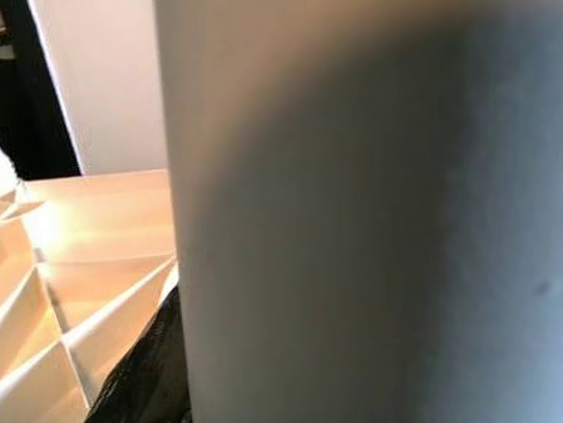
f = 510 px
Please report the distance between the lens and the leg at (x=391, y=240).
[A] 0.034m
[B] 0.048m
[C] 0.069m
B
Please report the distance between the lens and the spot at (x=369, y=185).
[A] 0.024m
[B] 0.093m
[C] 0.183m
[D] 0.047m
D
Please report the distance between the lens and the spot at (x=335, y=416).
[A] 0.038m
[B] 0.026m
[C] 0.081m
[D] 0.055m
D
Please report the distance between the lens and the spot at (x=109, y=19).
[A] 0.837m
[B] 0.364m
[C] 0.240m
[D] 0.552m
D
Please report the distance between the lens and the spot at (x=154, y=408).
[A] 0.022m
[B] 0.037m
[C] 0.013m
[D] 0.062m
D
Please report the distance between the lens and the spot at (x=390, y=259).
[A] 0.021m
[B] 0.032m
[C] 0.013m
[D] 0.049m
D
